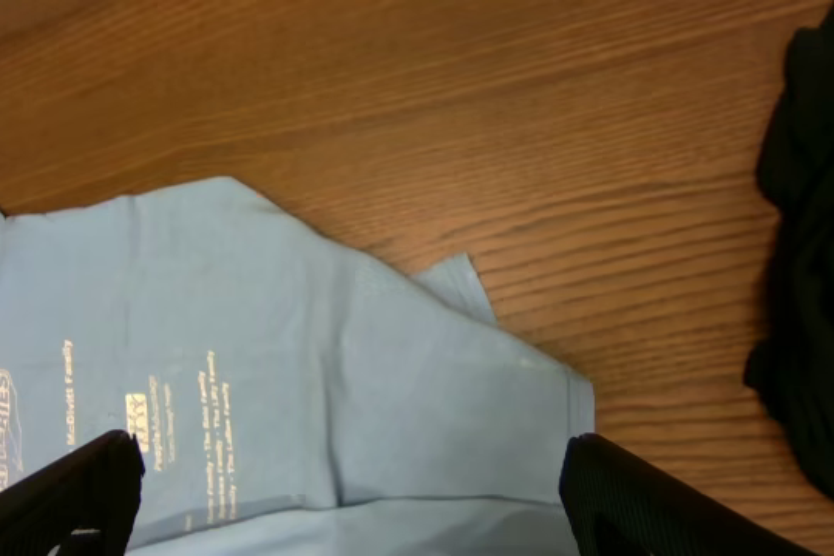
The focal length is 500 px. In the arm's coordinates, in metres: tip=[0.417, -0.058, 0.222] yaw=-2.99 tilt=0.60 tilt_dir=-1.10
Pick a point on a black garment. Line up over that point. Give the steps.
Black garment: at (803, 309)
Where the gripper would land: (429, 379)
Offset right in the picture: about 0.180 m
Offset up in the picture: about 0.038 m
Picture right, in the arm's axes = (cos(yaw), sin(yaw)) = (cos(-2.99), sin(-2.99)) = (-0.989, -0.151)
Picture up, in the arm's axes = (-sin(yaw), cos(yaw)) = (0.151, -0.989)
Move = offset right * picture right + offset up * picture up = 0.180 * (-0.989, -0.151) + 0.038 * (0.151, -0.989) = (-0.172, -0.065) m
Target = tip + move = (0.417, -0.058) + (-0.172, -0.065) = (0.245, -0.123) m
Distance to move = sqrt((-0.172)^2 + (-0.065)^2) = 0.184 m
Lined up already (within 0.02 m)? 0.184 >= 0.02, so no
